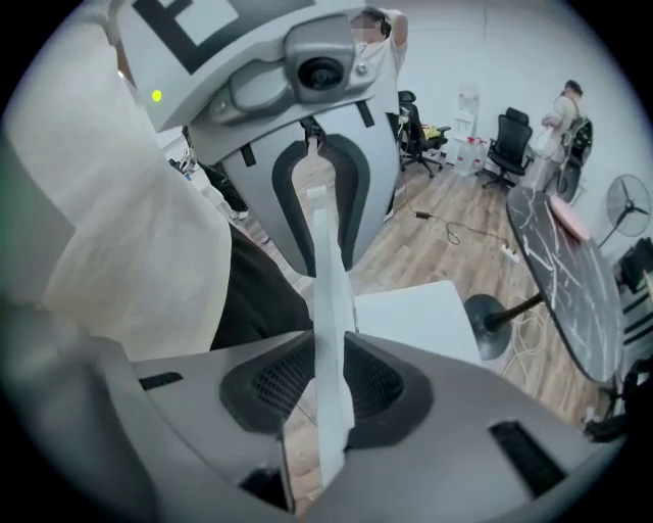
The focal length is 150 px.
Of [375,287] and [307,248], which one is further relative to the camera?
[375,287]

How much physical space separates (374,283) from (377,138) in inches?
39.25

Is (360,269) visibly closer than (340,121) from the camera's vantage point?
No

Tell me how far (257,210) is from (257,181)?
0.021 meters

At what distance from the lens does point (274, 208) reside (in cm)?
10.4

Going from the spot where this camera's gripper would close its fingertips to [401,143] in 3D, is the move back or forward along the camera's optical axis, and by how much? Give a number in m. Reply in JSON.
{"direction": "forward", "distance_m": 1.468}

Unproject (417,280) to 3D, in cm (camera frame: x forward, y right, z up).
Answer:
(96.5, 60.8, -14.3)

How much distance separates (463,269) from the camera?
928 millimetres

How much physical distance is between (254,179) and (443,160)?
3031 millimetres

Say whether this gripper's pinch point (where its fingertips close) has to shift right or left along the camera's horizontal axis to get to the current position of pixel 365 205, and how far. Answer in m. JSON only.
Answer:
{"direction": "right", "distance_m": 0.034}

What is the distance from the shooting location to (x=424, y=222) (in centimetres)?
123.9

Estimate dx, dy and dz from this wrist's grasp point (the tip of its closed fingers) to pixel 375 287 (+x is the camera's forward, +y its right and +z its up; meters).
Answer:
(0.890, 0.322, -0.134)

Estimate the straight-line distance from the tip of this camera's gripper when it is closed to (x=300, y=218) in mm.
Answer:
86

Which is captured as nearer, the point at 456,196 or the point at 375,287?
the point at 375,287

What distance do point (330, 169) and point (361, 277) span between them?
1918 mm

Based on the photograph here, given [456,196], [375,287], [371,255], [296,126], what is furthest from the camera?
[456,196]

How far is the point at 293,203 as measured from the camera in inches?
4.28

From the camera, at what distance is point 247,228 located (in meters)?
1.698

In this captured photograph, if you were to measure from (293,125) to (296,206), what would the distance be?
58mm

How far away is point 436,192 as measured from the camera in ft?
4.800

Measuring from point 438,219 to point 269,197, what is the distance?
158.7cm

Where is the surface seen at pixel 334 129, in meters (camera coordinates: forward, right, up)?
(0.089, 0.004, 0.091)

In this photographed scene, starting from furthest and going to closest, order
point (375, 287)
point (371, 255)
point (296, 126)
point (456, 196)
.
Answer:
point (456, 196) → point (371, 255) → point (375, 287) → point (296, 126)

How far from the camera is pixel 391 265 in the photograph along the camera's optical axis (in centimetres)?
107.2

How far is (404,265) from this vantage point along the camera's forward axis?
1052 millimetres

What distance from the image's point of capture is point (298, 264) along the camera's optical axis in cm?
12.2

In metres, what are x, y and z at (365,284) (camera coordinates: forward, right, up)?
(1.025, 0.251, -0.170)
